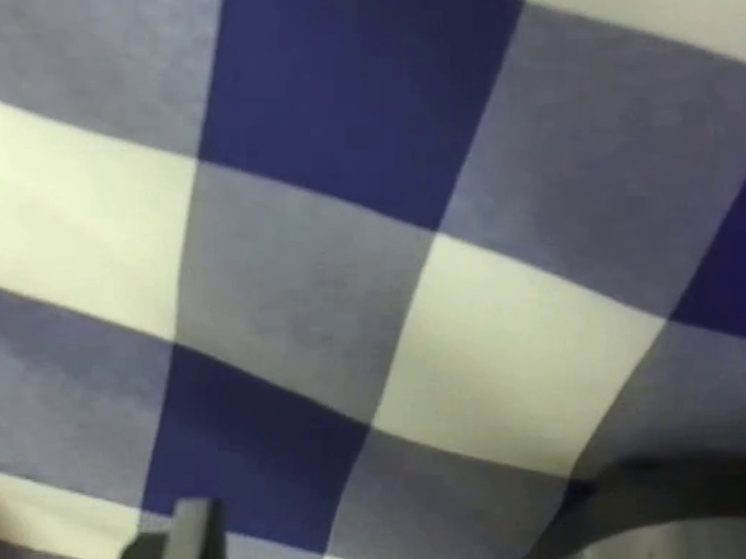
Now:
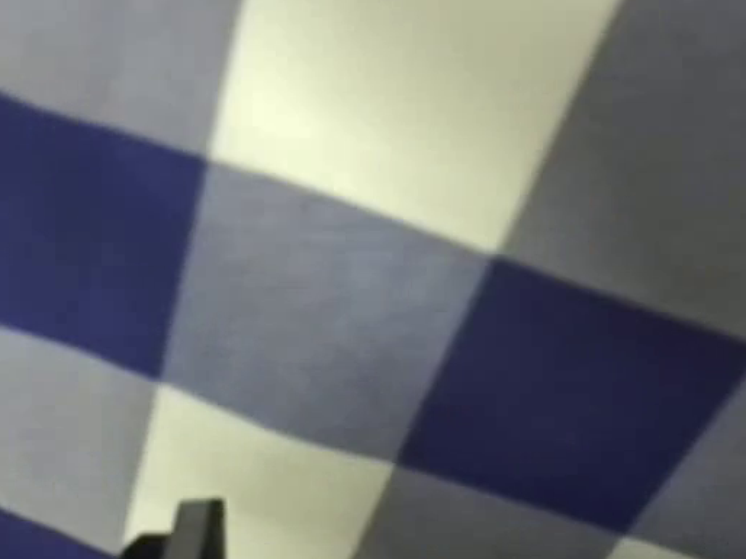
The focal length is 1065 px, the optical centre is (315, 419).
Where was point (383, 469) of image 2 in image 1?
[655, 323]
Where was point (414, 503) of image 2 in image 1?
[681, 357]
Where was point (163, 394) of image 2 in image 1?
[438, 250]
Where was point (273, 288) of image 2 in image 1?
[570, 128]
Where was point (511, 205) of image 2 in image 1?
out of view
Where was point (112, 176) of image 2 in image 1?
[424, 15]
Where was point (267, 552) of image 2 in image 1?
[513, 413]
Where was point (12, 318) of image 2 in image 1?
[293, 175]
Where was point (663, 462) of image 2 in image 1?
out of view
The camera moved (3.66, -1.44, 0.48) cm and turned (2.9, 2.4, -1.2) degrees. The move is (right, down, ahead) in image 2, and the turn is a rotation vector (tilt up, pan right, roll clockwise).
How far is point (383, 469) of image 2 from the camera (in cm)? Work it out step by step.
In image 1: (655, 323)
Lens distortion: small
Corrected for the turn = (655, 323) rotated by (-2.9, -2.4, 1.2) degrees = (607, 385)
Shift in x = 607 - 383 = 224 px
Pixels from centre = 607 - 315 = 292 px
Depth = (focal length × move right - pixels from centre × move ahead) / shift = (1065 × 3.66 - 292 × 0.48) / 224 = (3897.9 - 140.16) / 224 = 3757.74 / 224 = 16.8 cm
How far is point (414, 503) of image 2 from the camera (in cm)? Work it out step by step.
In image 1: (681, 357)
Lens distortion: small
Corrected for the turn = (681, 357) rotated by (-2.9, -2.4, 1.2) degrees = (632, 419)
Shift in x = 632 - 414 = 218 px
Pixels from centre = 632 - 315 = 317 px
Depth = (focal length × move right - pixels from centre × move ahead) / shift = (1065 × 3.66 - 317 × 0.48) / 218 = (3897.9 - 152.16) / 218 = 3745.74 / 218 = 17.2 cm
